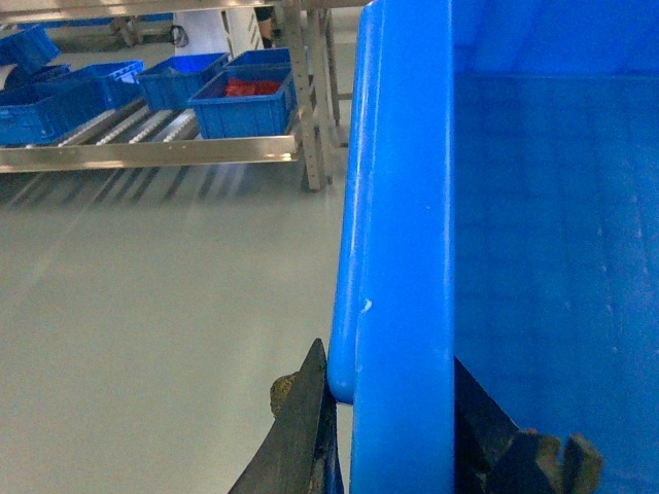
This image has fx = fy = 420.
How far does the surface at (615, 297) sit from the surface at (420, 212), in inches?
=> 8.0 in
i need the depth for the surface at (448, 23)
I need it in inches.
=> 3.3 in
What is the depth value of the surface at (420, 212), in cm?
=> 7.1 cm
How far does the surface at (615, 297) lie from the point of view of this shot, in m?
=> 0.222 m
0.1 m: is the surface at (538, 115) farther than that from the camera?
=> yep
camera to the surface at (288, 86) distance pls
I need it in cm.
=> 156.4 cm
